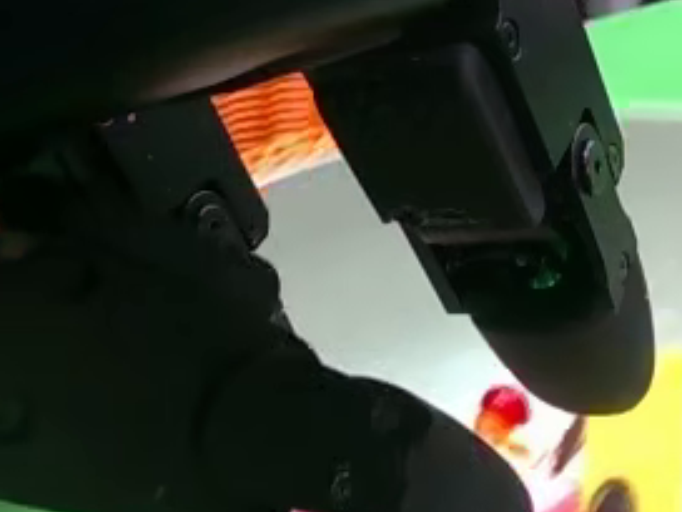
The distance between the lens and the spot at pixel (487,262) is 13.7 cm.
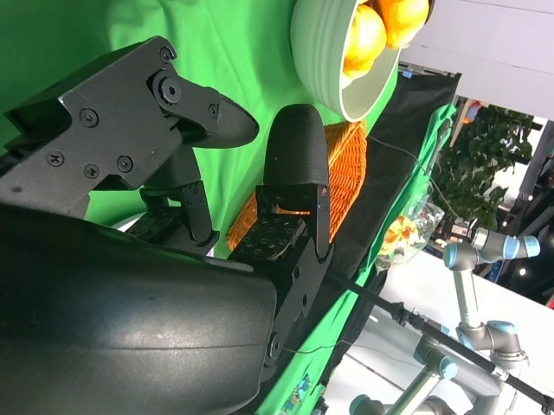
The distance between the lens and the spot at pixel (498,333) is 139.4 cm.
